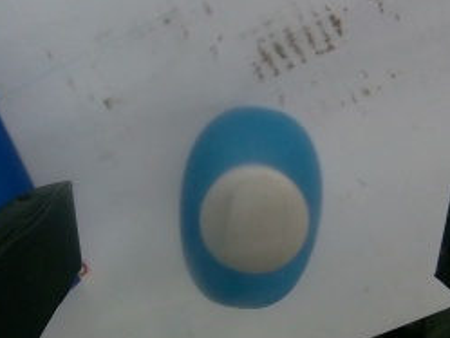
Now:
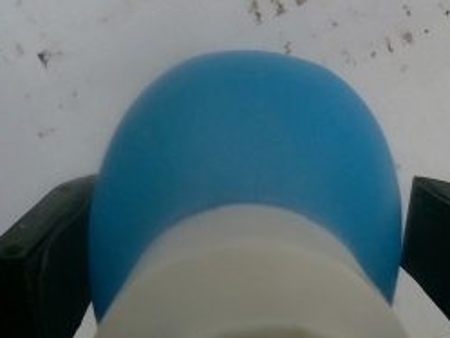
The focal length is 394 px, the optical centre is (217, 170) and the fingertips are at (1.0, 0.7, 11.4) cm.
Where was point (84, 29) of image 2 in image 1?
[137, 84]
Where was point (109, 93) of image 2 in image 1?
[153, 128]
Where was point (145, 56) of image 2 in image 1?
[180, 103]
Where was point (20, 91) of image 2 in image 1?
[89, 126]
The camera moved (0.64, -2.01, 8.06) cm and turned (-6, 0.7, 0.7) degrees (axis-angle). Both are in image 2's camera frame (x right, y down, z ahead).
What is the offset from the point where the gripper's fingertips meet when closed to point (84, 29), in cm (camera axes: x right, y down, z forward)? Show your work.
Match in image 1: (137, 84)
Lens distortion: small
Corrected for the turn = (137, 84) rotated by (6, -0.7, -0.7) degrees = (128, 40)
Parallax in x = 128 - 84 = 44 px
Pixels from centre = 128 - 217 = -89 px
Depth = (focal length * move right - pixels from centre * move ahead) / parallax = (394 * 0.64 - (-89) * 8.06) / 44 = (252.16 - (-717.34)) / 44 = 969.5 / 44 = 22.0 cm
Right of the camera = (x - centre x) * depth / focal length = (84 - 217) * 22.0 / 394 = -7.4 cm
Down from the camera = (y - centre y) * depth / focal length = (29 - 170) * 22.0 / 394 = -7.9 cm
Offset = (right, down, depth) - fingertips = (-7.4, -7.9, 22.0) - (1.0, 0.7, 11.4) = (-8.4, -8.6, 10.6) cm
Is that point where the fingertips would close? no
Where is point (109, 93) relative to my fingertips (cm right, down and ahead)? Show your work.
Match in image 1: (153, 128)
Lens distortion: small
Corrected for the turn = (153, 128) rotated by (6, -0.7, -0.7) degrees = (146, 86)
Parallax in x = 146 - 109 = 37 px
Pixels from centre = 146 - 217 = -71 px
Depth = (focal length * move right - pixels from centre * move ahead) / parallax = (394 * 0.64 - (-71) * 8.06) / 37 = (252.16 - (-572.26)) / 37 = 824.42 / 37 = 22.3 cm
Right of the camera = (x - centre x) * depth / focal length = (109 - 217) * 22.3 / 394 = -6.1 cm
Down from the camera = (y - centre y) * depth / focal length = (93 - 170) * 22.3 / 394 = -4.4 cm
Offset = (right, down, depth) - fingertips = (-6.1, -4.4, 22.3) - (1.0, 0.7, 11.4) = (-7.1, -5.1, 10.9) cm
Is that point where the fingertips would close? no
